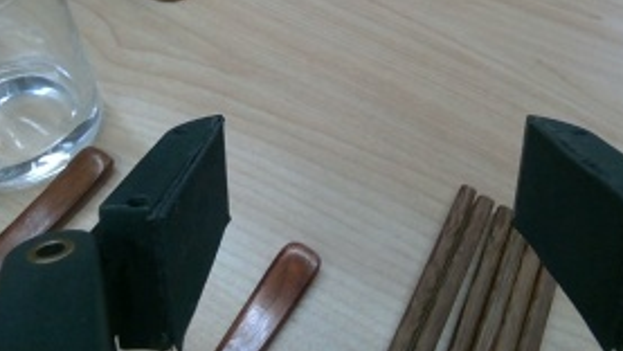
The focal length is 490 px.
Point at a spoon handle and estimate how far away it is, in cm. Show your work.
Pixel: (262, 313)
Endpoints: (240, 309), (276, 333)
Span in pixels = √((276 − 240)² + (333 − 309)²) = 43 px
True span ≈ 1.5 cm
Distance = focal length × true span ÷ span in pixels = 490 × 1.5 ÷ 43 = 17.1 cm
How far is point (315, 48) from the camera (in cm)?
25.3
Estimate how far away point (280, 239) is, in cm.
18.9
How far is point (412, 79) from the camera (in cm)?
24.5
